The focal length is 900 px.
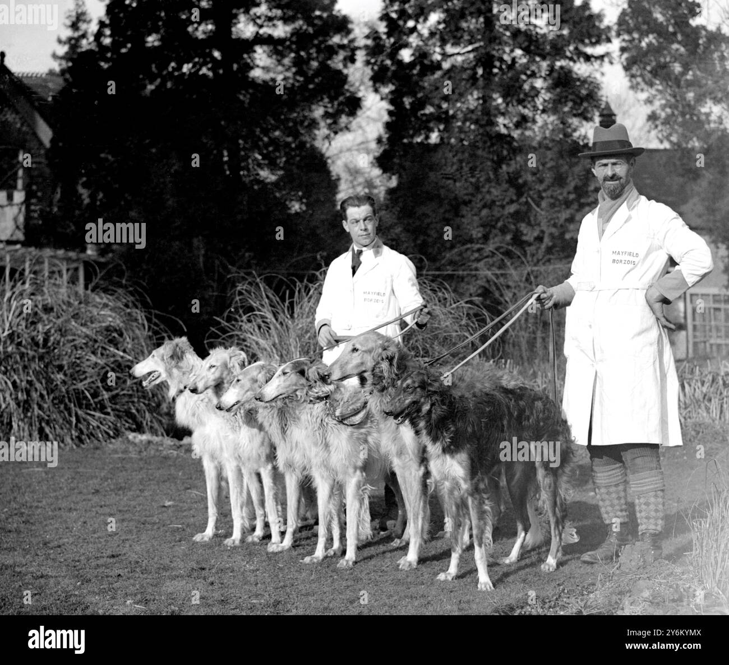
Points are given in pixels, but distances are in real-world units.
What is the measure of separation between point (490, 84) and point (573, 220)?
2.62 meters

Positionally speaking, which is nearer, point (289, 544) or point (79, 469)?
point (289, 544)

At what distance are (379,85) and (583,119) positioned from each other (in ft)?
11.1

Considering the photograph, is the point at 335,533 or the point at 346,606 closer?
the point at 346,606

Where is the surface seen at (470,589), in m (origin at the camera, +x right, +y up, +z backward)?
(0.70, -1.71, -5.94)

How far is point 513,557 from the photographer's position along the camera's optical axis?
6.66m

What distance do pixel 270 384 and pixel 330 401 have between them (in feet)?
1.68

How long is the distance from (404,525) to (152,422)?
6.29m

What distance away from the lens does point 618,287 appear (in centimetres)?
616

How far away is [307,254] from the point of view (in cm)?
1450

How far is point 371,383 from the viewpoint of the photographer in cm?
637

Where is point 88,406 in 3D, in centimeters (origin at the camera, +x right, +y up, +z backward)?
(-386, -104, -1253)

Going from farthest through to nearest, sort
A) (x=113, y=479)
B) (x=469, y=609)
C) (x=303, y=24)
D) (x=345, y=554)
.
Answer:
(x=303, y=24) > (x=113, y=479) > (x=345, y=554) > (x=469, y=609)

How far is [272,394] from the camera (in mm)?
6926

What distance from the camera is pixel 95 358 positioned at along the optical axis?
41.0ft

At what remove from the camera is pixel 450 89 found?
567 inches

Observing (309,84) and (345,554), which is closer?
(345,554)

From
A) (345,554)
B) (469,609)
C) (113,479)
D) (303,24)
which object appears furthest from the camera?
(303,24)

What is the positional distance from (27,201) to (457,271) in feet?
23.9

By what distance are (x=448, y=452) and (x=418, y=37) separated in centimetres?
1031

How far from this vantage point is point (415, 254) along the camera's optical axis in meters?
14.5

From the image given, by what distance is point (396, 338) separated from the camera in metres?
7.20

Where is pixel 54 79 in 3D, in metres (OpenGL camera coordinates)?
(-5.04, 4.10, -14.54)
